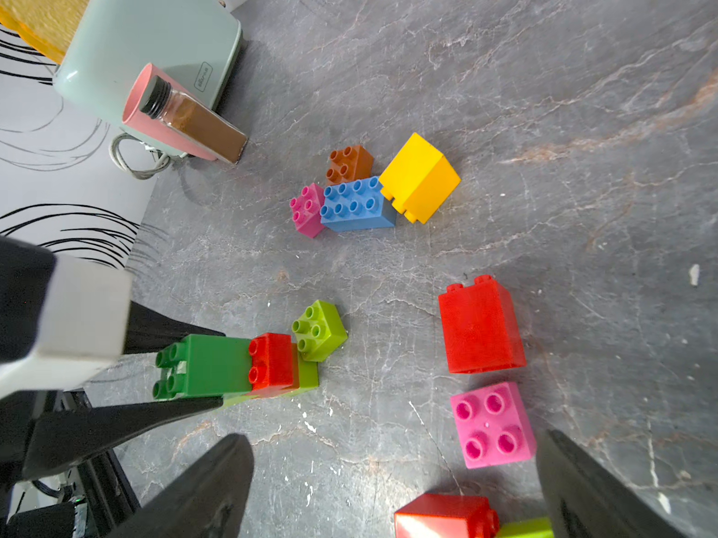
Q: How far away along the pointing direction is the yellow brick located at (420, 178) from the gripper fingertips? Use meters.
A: 0.135 meters
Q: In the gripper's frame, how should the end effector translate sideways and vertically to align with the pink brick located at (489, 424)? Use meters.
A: 0.046 meters to the right, 0.040 meters down
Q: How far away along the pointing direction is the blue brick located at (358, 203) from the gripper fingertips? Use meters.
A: 0.165 meters
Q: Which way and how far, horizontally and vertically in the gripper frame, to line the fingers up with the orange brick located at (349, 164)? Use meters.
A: 0.039 meters to the left, 0.049 meters up
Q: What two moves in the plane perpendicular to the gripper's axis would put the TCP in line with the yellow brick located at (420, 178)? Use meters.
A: 0.015 meters to the right, 0.051 meters up
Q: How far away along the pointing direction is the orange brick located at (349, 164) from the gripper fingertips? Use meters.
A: 0.202 meters
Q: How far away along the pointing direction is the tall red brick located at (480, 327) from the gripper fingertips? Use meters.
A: 0.061 meters
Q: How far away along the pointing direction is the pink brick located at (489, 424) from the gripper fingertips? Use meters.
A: 0.040 meters
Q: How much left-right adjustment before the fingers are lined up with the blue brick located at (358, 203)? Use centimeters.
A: 2.8 centimeters to the left
